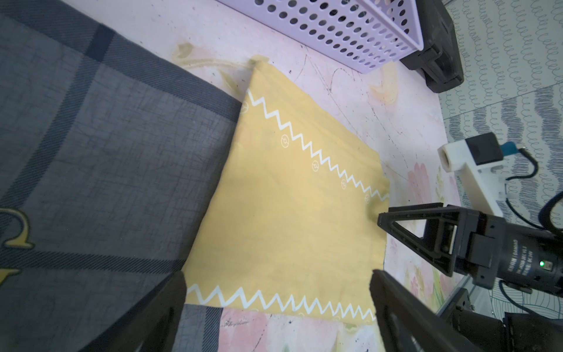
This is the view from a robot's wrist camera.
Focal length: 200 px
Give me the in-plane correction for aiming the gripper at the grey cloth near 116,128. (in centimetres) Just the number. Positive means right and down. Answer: [-10.1, -5.5]
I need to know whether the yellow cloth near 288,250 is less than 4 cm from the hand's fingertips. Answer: No
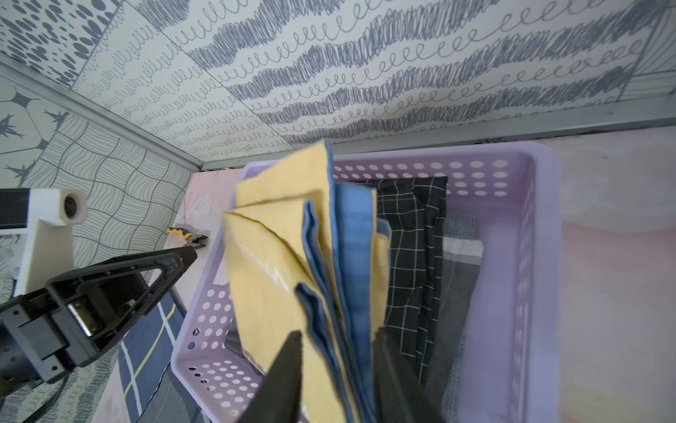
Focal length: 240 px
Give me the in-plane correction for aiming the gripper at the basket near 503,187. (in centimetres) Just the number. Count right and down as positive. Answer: [+13.8, -1.5]
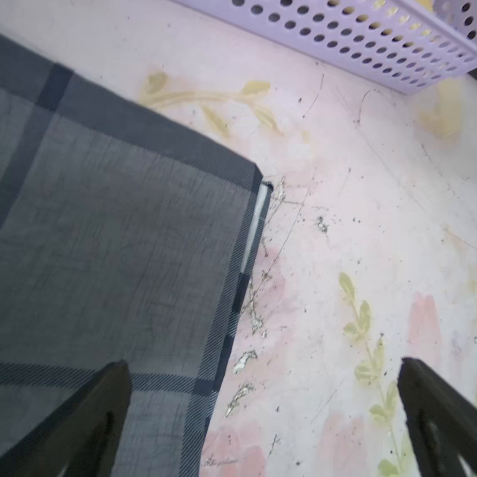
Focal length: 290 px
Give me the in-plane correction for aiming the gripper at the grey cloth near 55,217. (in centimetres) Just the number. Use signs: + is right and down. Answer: [-9.8, -2.7]
